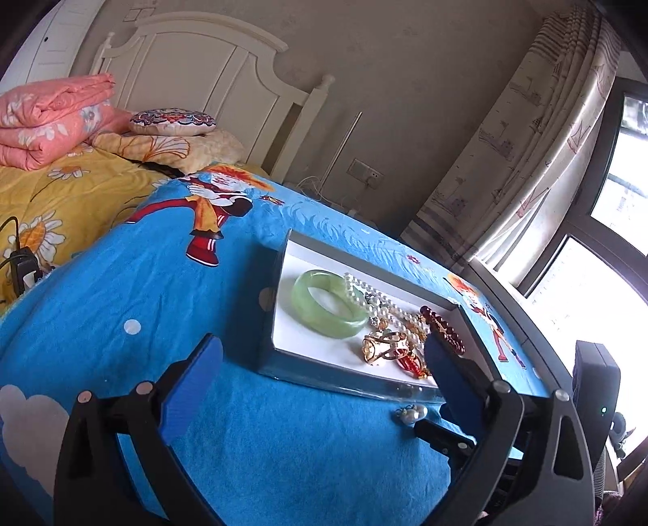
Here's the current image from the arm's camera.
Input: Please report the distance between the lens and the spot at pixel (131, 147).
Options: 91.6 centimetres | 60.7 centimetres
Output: 60.7 centimetres
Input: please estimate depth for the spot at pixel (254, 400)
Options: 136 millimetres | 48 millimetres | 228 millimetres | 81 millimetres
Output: 136 millimetres
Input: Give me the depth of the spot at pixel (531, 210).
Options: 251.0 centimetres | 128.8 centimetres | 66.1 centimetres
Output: 66.1 centimetres
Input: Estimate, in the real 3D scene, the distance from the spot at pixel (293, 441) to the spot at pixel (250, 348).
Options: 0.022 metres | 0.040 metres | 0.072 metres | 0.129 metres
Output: 0.072 metres
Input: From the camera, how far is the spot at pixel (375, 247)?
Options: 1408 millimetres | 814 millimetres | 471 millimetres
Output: 471 millimetres
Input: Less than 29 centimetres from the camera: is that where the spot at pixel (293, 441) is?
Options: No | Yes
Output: Yes
